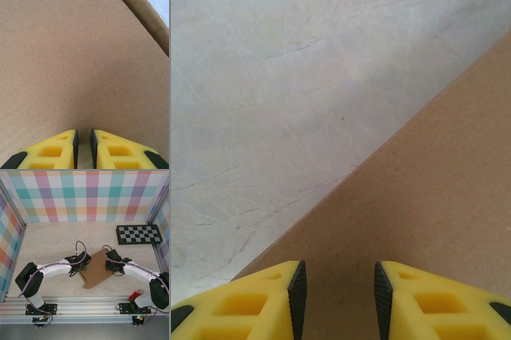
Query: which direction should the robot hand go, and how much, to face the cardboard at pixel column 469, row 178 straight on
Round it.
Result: Right by 5 centimetres and up by 2 centimetres.
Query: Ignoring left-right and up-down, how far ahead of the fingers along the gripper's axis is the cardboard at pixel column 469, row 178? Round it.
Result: Approximately 3 centimetres.
